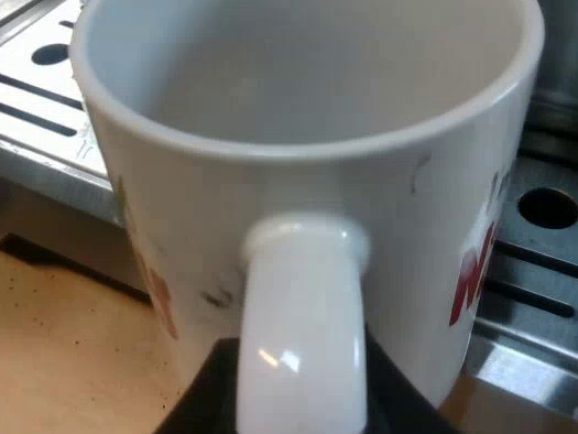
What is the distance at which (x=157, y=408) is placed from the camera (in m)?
0.25

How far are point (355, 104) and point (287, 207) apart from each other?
0.247 feet

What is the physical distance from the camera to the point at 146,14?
0.455ft

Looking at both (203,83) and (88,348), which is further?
(88,348)

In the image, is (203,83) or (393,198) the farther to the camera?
(203,83)

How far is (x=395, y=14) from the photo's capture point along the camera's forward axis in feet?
0.49

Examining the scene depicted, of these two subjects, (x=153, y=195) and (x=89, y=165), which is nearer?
(x=153, y=195)

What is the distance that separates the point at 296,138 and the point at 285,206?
0.08 m

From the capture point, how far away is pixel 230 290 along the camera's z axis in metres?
0.11

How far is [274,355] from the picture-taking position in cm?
8.0

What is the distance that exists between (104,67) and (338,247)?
5.9 cm

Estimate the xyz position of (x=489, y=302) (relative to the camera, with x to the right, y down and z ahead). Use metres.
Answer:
(0.060, 0.026, 0.202)

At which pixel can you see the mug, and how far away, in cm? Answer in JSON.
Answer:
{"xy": [306, 120], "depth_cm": 17.1}

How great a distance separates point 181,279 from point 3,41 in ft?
0.83

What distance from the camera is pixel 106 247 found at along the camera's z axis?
0.817ft

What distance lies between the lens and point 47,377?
25.8cm

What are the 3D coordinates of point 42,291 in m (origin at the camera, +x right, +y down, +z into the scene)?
(-0.106, 0.032, 0.288)

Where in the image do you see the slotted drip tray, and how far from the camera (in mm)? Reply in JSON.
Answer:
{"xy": [20, 76], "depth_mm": 301}

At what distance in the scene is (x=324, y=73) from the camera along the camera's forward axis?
16.4 cm
